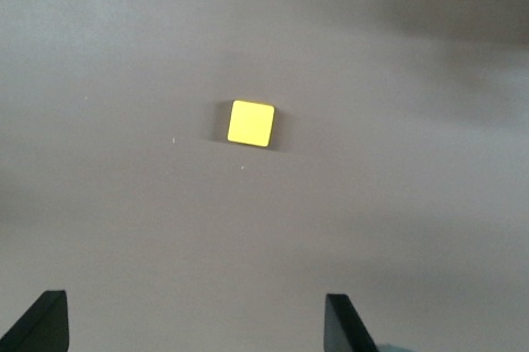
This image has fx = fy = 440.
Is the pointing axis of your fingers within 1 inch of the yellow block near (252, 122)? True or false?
false

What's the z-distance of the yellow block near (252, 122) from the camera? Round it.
roughly 21 inches

